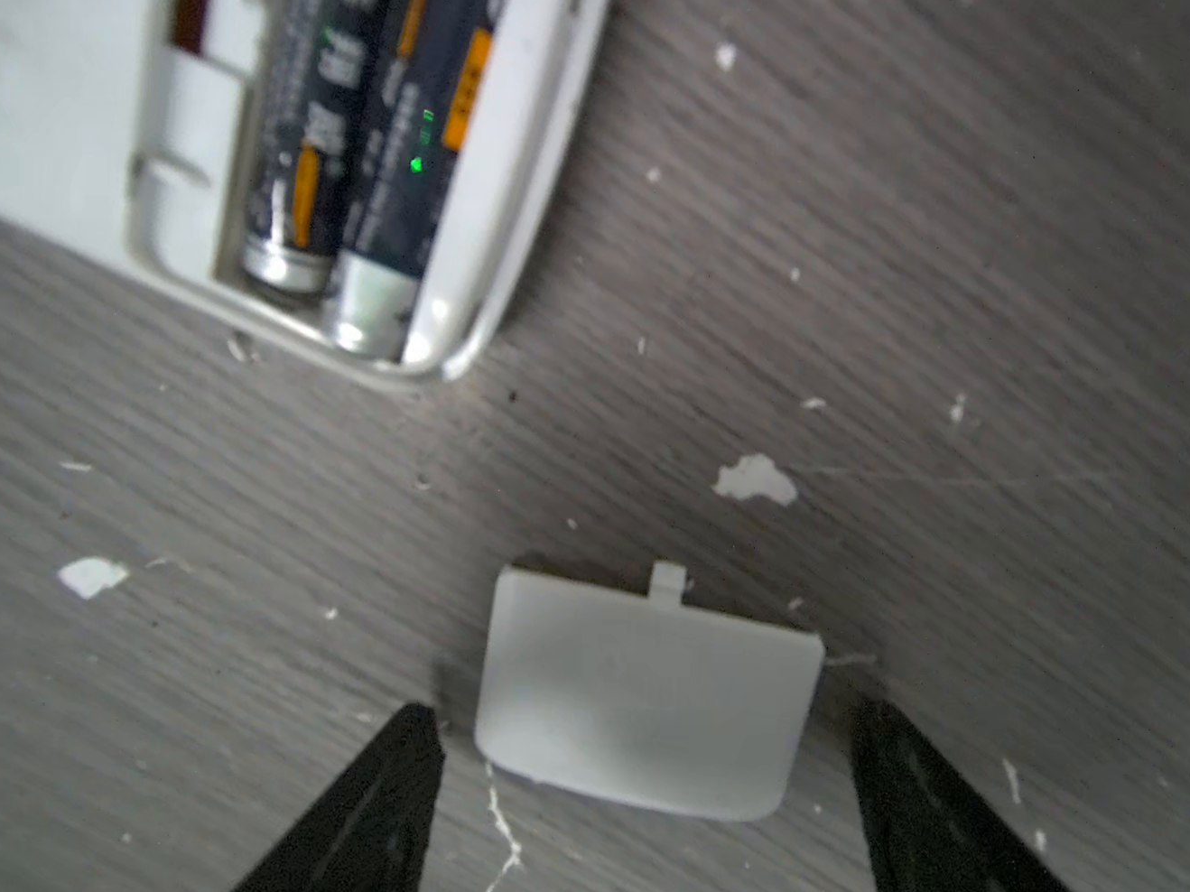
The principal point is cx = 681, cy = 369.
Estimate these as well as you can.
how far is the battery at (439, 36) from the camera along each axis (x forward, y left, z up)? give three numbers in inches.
(2.3, 0.8, 1.2)
